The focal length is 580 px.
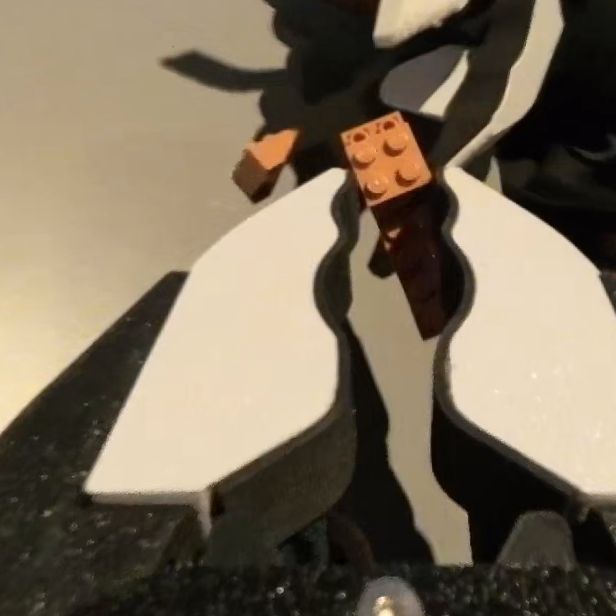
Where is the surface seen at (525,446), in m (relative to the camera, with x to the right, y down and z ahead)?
(0.026, 0.016, 0.067)

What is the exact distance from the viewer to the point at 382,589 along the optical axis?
5.5 centimetres

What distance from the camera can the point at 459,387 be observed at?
0.245 ft

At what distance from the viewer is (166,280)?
97 millimetres

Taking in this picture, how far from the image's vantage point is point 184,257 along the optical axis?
0.176 meters

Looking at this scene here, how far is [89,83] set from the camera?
0.614 ft

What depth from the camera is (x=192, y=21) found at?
218mm

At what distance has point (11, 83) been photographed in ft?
0.578

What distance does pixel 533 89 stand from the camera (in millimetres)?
183

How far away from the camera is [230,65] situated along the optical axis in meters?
0.216

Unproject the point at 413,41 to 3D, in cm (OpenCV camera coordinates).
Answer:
(4.9, -12.4, 24.6)

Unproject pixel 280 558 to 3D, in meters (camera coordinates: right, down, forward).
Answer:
(-0.004, 0.059, 0.154)
